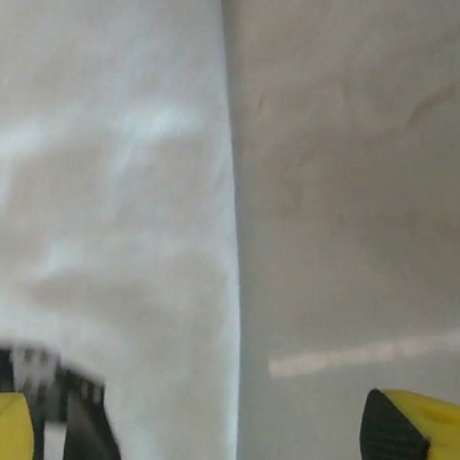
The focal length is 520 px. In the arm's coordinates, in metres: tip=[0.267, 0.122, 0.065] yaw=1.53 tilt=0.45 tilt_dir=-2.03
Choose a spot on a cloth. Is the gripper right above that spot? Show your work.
Cloth: at (21, 68)
Spot straight below the gripper: (275, 301)
Offset right in the picture ≈ -0.078 m
Offset up in the picture ≈ 0.061 m
Picture right, in the arm's axes = (cos(yaw), sin(yaw)) = (cos(1.53), sin(1.53)) = (0.041, 0.999)
Picture up, in the arm's axes = (-sin(yaw), cos(yaw)) = (-0.999, 0.041)
Move = offset right × picture right + offset up × picture up = -0.078 × (0.041, 0.999) + 0.061 × (-0.999, 0.041) = (-0.064, -0.075) m
New position = tip + move = (0.267, 0.122) + (-0.064, -0.075) = (0.203, 0.047) m
Length of the move = √((-0.064)² + (-0.075)²) = 0.099 m
Lined up (within 0.02 m)? 0.099 ≥ 0.02, so no
